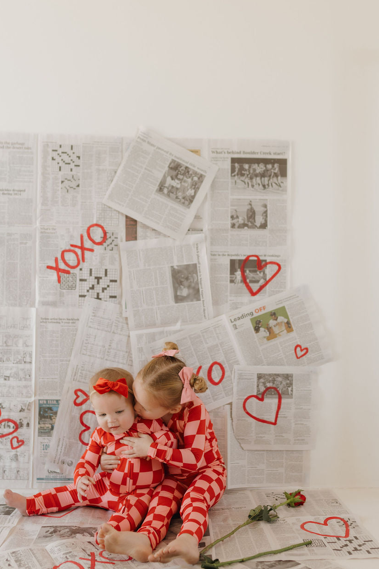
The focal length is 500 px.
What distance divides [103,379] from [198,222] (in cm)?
61

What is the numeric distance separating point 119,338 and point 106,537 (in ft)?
2.13

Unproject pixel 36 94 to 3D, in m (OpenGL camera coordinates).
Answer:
(-0.50, 0.63, -1.69)

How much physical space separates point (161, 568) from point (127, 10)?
166 centimetres

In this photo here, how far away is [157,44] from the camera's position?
1.69m

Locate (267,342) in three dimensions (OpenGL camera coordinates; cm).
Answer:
(26, -19, -168)

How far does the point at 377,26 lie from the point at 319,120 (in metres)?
0.36

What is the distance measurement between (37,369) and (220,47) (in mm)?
1230

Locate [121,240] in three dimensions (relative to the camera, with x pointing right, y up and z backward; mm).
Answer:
(-227, 146, -1688)

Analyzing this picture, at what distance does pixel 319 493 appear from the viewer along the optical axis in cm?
161

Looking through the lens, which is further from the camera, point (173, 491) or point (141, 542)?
point (173, 491)

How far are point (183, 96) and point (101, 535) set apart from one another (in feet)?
4.40

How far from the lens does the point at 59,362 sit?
1.67 m

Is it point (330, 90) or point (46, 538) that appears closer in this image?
point (46, 538)

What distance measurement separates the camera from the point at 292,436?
65.7 inches

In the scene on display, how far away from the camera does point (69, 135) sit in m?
1.68

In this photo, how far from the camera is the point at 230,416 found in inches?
65.9

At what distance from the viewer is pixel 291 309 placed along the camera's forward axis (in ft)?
5.53

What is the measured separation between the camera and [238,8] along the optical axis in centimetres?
169

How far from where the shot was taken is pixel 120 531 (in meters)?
1.24
